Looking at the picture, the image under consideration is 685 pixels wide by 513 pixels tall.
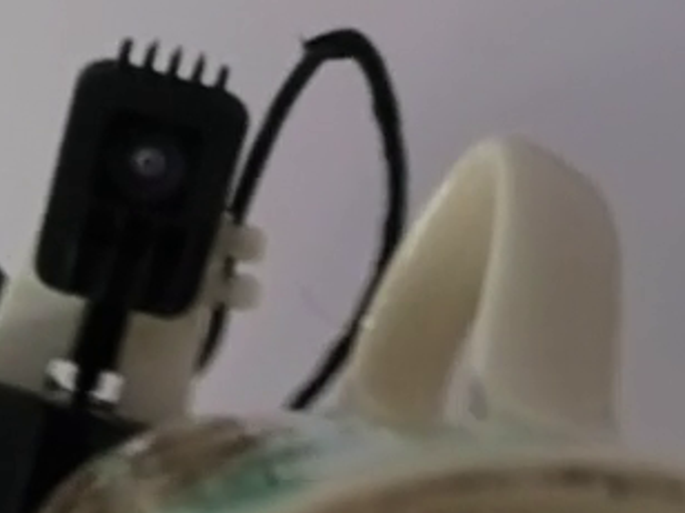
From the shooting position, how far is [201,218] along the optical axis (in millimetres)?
227

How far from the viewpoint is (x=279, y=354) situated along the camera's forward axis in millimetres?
623

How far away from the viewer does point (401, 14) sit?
63.1 cm

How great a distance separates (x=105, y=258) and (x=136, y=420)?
38 mm

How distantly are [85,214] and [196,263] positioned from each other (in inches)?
0.97

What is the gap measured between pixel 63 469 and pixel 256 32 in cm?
43.7

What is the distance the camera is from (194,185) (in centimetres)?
22.6

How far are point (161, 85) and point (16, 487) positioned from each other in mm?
81

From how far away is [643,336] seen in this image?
633 millimetres

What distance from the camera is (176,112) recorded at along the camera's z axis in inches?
8.68

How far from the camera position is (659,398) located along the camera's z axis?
0.632 m

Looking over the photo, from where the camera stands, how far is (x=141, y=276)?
230mm

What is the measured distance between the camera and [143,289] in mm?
231

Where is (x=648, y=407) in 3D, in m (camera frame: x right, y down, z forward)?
(0.173, 0.087, 0.632)

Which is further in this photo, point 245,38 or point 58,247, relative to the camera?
point 245,38

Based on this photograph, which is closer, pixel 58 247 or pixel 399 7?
pixel 58 247

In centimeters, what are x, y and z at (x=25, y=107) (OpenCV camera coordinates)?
(-17.8, -8.3, 62.0)

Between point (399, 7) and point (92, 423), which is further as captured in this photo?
point (399, 7)

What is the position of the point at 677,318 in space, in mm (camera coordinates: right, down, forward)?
(191, 36, 634)

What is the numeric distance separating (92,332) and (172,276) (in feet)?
0.078

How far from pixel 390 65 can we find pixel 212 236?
1.368 feet
